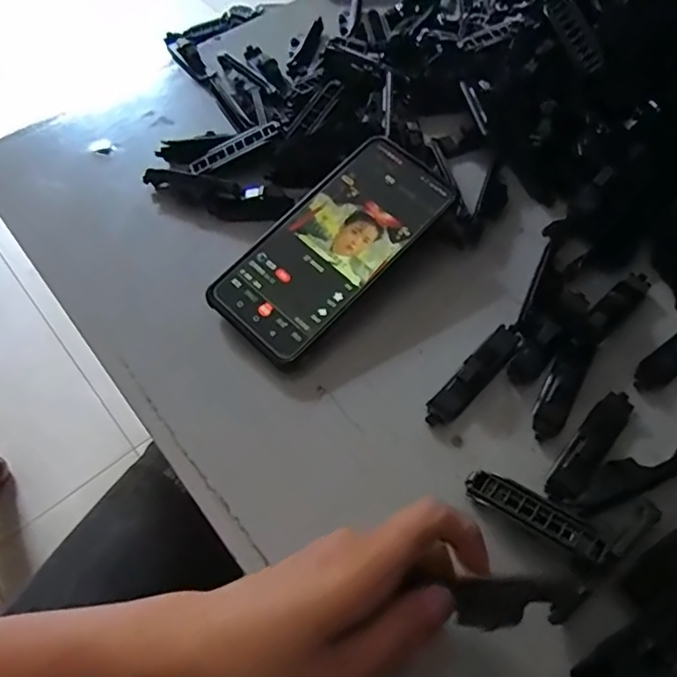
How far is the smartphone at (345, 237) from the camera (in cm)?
37.1
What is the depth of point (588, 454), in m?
0.310
